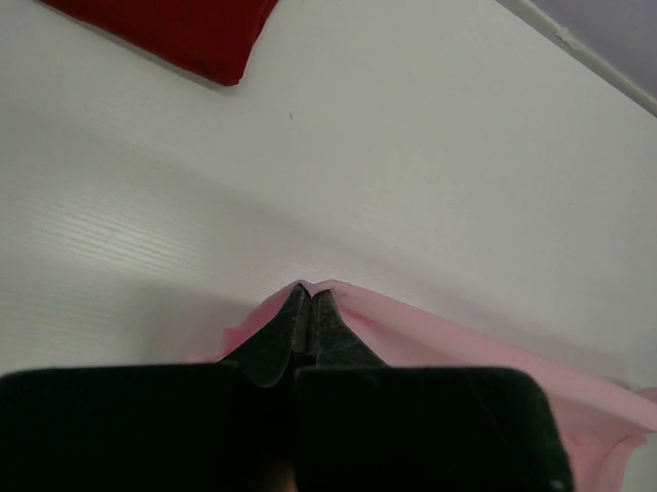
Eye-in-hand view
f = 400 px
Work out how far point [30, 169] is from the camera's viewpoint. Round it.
about 11 in
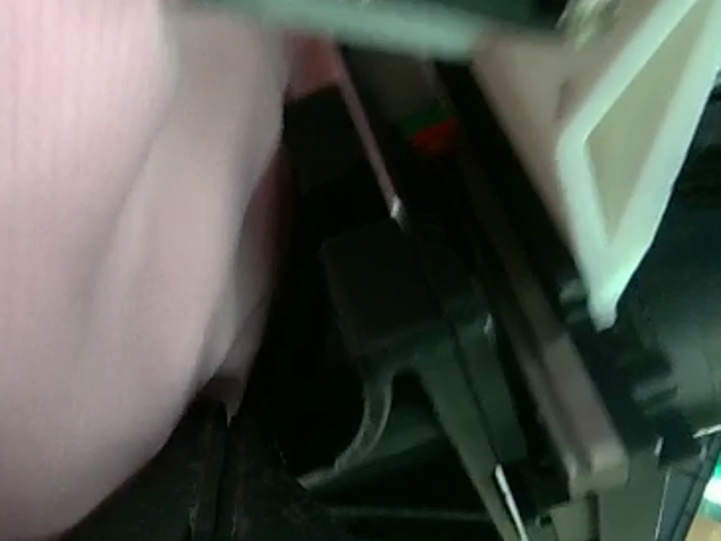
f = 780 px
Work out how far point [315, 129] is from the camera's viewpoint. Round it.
about 5 in
